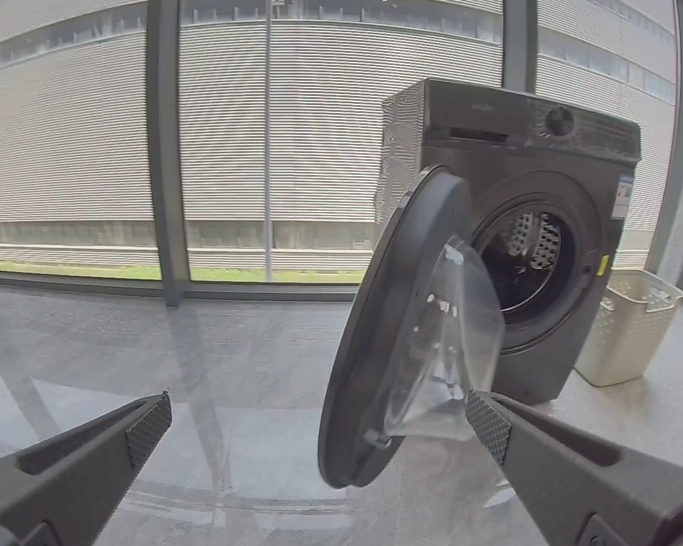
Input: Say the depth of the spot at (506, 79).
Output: 115.0 cm
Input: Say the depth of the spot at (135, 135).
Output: 107.6 cm
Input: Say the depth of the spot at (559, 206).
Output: 60.9 cm
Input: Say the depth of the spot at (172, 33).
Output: 90.9 cm
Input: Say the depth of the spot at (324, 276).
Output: 148.7 cm
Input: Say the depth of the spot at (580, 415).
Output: 83.2 cm
